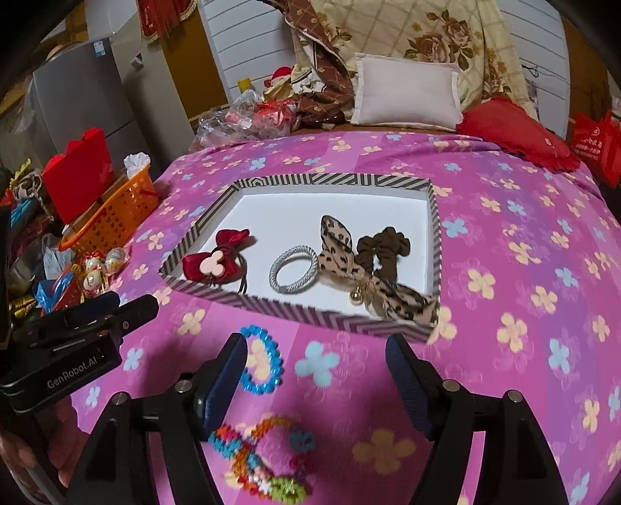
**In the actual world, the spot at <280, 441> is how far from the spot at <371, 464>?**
Taking depth into account, the spot at <280, 441> and the spot at <371, 464> are 7.5 centimeters apart.

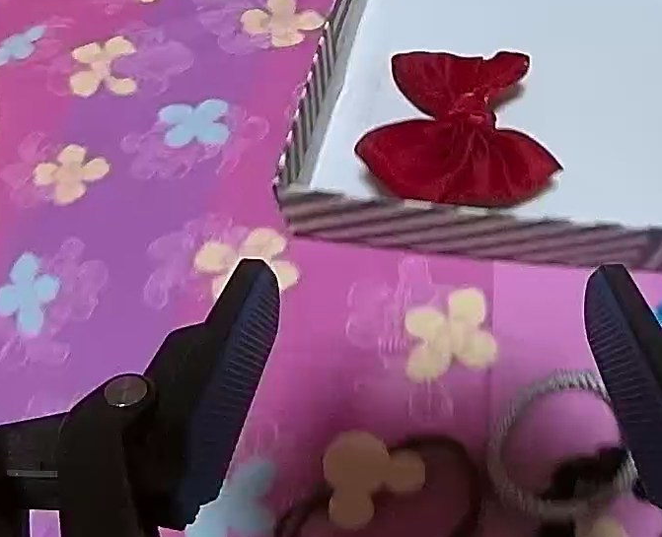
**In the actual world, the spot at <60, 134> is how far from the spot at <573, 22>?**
Taking depth into account, the spot at <60, 134> and the spot at <573, 22> are 30.2 centimeters apart.

